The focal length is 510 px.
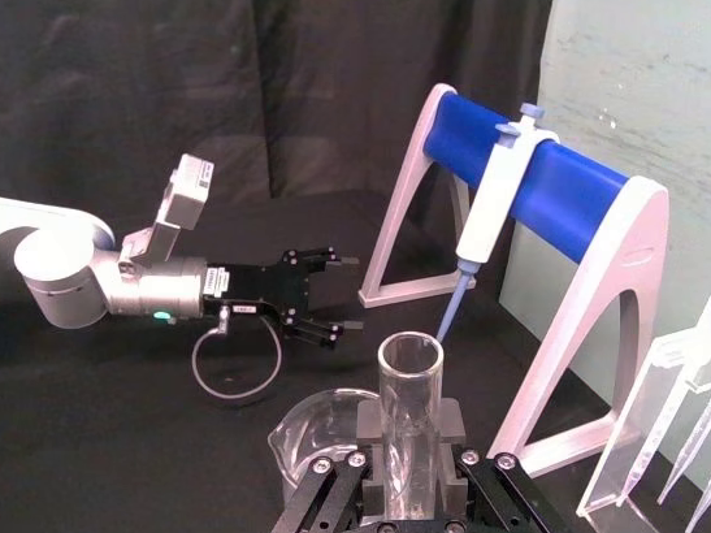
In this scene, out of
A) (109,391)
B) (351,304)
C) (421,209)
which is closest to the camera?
(109,391)

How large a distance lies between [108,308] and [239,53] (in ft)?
1.535

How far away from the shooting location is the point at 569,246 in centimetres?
37.6

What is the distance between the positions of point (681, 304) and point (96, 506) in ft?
2.517

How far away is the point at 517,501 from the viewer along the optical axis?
12.8 cm

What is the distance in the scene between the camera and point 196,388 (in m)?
0.525

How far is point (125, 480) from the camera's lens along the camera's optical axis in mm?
435

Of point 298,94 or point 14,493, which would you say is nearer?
point 14,493

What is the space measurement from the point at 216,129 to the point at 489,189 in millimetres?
543

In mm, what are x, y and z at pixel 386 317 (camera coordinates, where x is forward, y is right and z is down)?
(640, 39, 64)

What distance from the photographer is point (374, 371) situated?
55.8cm

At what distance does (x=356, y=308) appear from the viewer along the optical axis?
0.650 m

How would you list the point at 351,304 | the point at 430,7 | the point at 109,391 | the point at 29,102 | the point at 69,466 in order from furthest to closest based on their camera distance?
the point at 430,7 > the point at 29,102 > the point at 351,304 > the point at 109,391 > the point at 69,466

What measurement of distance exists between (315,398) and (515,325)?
357 millimetres

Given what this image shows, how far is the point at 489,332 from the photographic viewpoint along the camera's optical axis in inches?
24.59

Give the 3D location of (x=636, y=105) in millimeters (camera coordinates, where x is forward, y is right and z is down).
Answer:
(738, 417, -239)

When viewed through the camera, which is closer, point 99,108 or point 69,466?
point 69,466

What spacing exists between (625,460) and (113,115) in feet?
2.514

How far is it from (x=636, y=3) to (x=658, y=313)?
0.461 m

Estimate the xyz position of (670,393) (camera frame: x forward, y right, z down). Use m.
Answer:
(0.337, 0.211, 0.085)

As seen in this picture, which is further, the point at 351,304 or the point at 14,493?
the point at 351,304

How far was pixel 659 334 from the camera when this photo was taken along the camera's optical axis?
781 millimetres

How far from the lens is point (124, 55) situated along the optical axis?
0.712 metres
